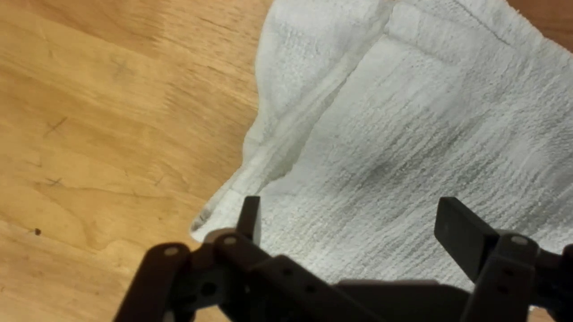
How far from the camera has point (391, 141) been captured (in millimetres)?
185

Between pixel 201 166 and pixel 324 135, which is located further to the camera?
pixel 201 166

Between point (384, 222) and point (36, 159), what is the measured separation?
0.24 m

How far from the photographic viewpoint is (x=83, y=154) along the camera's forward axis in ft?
0.73

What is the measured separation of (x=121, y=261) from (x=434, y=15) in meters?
0.26

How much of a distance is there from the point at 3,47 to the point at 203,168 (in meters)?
0.14

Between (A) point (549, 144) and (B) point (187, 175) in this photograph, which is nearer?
(A) point (549, 144)

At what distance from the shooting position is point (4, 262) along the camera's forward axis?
26.4 cm

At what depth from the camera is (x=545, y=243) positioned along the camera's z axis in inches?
7.75

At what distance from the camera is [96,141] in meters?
0.22

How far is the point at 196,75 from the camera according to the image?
0.646ft

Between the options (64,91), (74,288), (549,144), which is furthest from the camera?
(74,288)

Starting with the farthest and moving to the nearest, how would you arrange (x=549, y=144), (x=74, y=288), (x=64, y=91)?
1. (x=74, y=288)
2. (x=64, y=91)
3. (x=549, y=144)

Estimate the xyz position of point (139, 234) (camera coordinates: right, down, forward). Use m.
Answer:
(-0.109, 0.052, 0.240)

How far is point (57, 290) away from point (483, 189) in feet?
1.06

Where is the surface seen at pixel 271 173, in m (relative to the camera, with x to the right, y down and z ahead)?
(-0.011, 0.006, 0.203)

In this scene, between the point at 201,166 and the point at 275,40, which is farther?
the point at 201,166

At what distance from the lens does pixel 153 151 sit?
0.22m

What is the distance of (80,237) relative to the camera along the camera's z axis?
0.25 metres

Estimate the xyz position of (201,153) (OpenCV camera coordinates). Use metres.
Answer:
(-0.056, -0.006, 0.214)

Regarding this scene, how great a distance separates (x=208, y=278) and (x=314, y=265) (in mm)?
131

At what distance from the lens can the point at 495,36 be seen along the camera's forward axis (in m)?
0.17

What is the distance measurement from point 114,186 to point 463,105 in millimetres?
226
